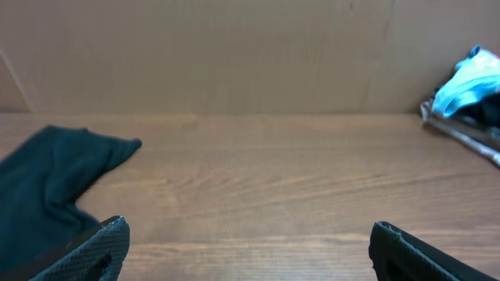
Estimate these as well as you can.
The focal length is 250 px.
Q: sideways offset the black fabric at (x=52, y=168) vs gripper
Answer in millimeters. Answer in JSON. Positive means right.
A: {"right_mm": -299}
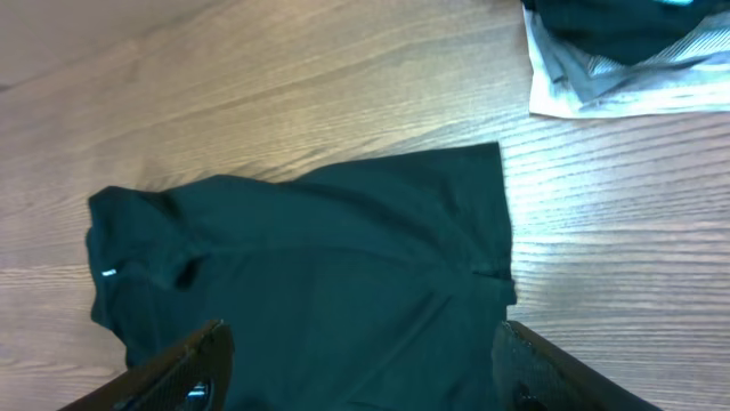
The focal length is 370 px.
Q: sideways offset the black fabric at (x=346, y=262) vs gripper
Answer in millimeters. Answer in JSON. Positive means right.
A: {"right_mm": -20}
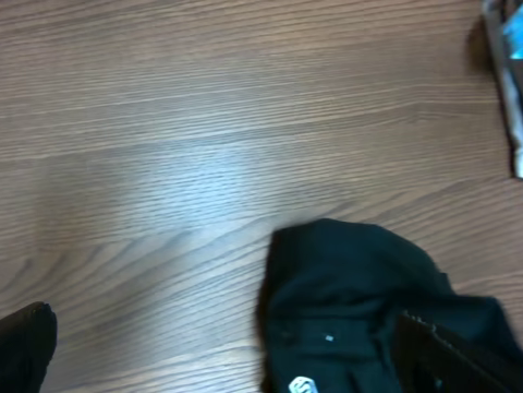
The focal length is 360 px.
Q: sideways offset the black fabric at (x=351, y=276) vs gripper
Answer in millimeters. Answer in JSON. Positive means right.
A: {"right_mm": 122}
